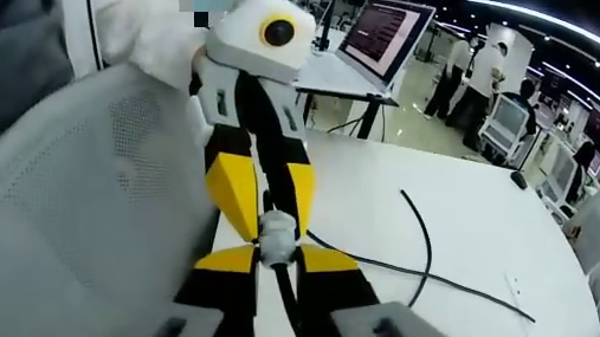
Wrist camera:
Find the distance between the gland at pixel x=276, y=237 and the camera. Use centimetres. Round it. 12
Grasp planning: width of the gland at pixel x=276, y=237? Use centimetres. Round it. 2
